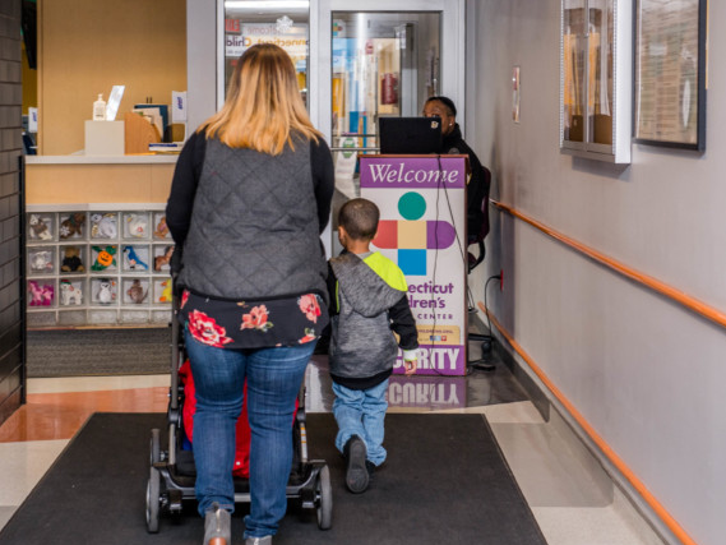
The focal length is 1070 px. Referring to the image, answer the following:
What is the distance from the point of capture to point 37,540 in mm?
3453

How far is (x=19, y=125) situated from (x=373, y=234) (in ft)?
6.93

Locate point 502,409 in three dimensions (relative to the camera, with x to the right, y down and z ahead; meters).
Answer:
(0.68, 0.67, 5.27)

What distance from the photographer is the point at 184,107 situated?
8.29m

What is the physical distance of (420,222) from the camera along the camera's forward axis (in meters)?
5.89

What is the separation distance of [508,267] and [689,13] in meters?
3.42

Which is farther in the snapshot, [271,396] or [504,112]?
[504,112]

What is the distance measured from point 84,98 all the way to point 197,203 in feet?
26.9

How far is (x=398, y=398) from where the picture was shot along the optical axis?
543cm

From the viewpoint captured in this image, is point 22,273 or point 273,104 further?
point 22,273

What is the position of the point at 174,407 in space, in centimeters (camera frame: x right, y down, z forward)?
(-63, 45, 356)

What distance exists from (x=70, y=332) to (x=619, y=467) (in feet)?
14.7

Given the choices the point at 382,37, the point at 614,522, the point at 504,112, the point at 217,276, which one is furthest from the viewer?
the point at 382,37

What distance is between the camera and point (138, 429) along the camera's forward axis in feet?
15.7

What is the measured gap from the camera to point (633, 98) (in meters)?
3.66

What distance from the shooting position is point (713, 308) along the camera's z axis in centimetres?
290

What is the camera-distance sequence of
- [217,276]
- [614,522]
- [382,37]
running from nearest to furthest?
[217,276], [614,522], [382,37]

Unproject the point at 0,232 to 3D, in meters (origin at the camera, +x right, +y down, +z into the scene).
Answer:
(-1.70, -0.18, 4.97)

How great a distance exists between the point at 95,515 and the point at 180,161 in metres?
1.37

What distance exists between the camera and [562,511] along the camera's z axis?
388cm

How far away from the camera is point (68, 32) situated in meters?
10.7

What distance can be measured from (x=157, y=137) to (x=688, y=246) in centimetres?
578
